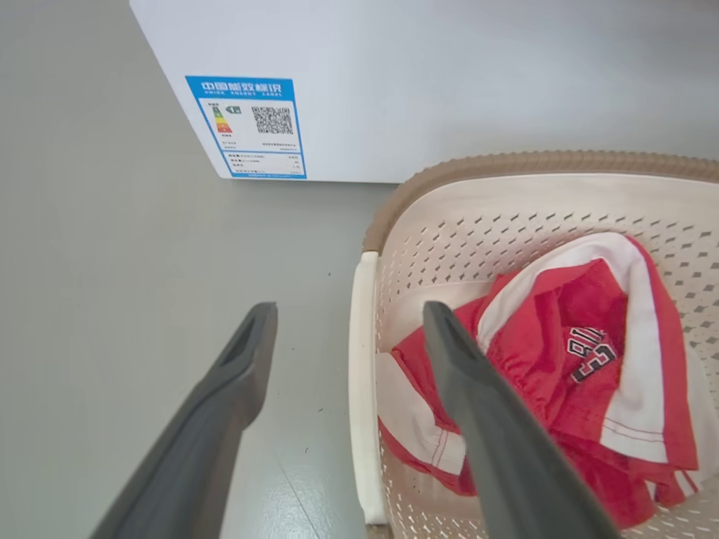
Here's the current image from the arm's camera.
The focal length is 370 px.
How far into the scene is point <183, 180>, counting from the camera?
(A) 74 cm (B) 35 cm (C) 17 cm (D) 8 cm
B
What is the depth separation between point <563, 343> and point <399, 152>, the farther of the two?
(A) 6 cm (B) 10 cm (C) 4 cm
A
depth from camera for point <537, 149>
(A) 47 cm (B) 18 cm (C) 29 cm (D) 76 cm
C
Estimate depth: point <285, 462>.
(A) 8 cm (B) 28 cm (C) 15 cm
B
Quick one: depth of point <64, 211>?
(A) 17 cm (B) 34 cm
B
